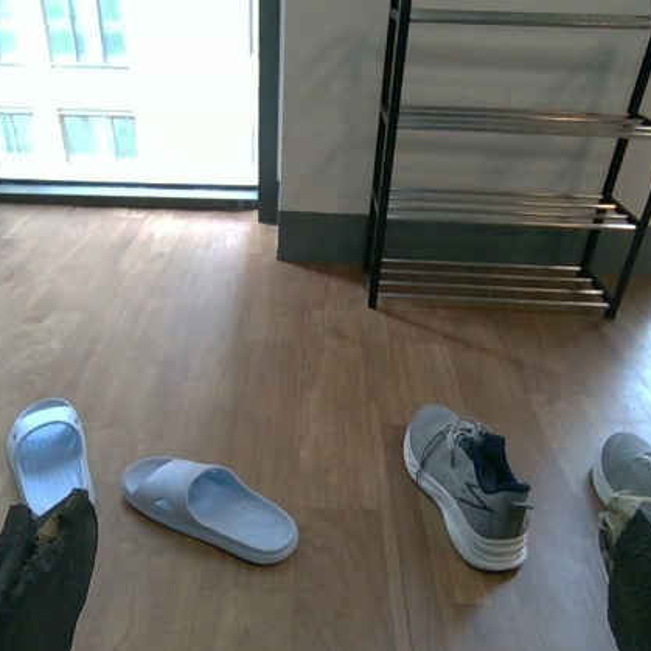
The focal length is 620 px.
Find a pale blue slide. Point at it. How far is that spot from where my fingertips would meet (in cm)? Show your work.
Where the fingertips would meet: at (341, 512), depth ≈ 10.2 cm
Pale blue slide: at (47, 446), depth ≈ 80.2 cm
Forward = object depth − fingertip depth = 80.2 − 10.2 = 70.0 cm
Right of the fingertips ≈ -31.9 cm
Down from the fingertips ≈ 6.4 cm
Straight-line distance = √(forward² + right² + down²) = √(70.0² + (-31.9)² + 6.4²) = 77.2 cm
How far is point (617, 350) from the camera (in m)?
1.108
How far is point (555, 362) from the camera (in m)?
1.066
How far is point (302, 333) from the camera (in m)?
1.143
